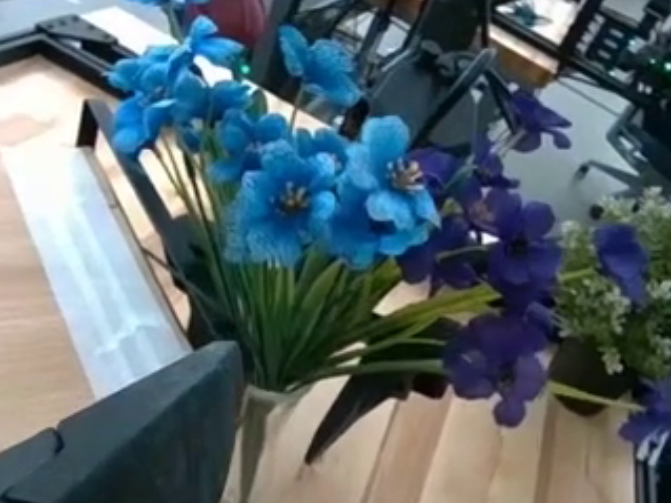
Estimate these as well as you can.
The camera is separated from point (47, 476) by 6.7 cm.
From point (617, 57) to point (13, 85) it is 162.1 cm.
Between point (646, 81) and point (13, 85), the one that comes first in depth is point (13, 85).
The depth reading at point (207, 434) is 9.4 cm.
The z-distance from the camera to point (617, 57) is 182.9 cm.
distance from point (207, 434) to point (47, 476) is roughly 2.9 cm
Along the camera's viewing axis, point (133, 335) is 32.1 cm out.
